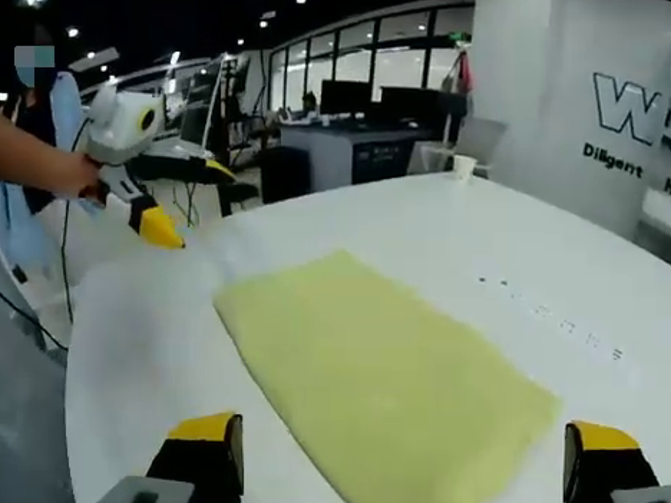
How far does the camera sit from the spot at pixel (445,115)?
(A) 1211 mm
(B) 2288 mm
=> (B) 2288 mm
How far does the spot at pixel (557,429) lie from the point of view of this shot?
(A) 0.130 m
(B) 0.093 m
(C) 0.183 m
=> (C) 0.183 m
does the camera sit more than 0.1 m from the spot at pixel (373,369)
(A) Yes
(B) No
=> (A) Yes
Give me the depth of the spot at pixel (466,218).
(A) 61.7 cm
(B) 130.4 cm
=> (A) 61.7 cm
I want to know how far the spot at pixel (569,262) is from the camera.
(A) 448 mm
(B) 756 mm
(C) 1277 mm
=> (A) 448 mm
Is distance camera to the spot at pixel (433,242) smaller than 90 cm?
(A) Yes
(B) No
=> (A) Yes
